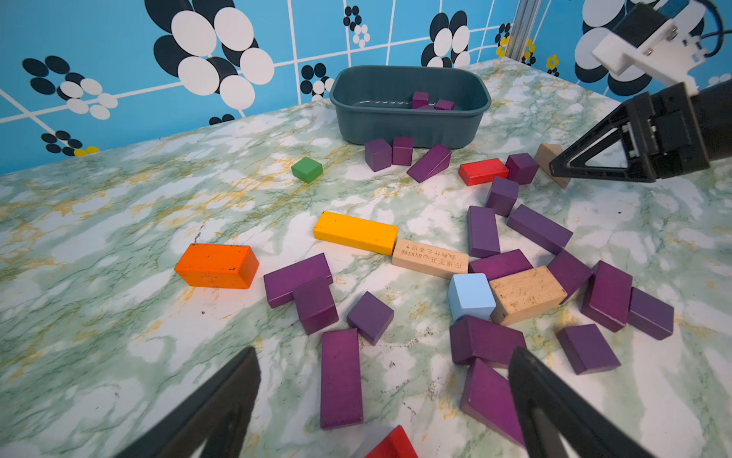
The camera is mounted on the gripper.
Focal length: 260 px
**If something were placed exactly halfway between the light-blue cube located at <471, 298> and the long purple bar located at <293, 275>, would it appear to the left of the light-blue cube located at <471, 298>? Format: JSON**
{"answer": "yes"}

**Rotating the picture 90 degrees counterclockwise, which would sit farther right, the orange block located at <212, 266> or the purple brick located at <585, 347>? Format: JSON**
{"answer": "the purple brick"}

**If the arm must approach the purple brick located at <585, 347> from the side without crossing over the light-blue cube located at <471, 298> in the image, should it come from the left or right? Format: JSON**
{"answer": "right"}

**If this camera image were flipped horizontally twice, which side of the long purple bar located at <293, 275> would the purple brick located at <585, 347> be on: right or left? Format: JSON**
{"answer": "right"}

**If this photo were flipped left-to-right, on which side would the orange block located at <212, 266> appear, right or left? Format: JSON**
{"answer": "right"}

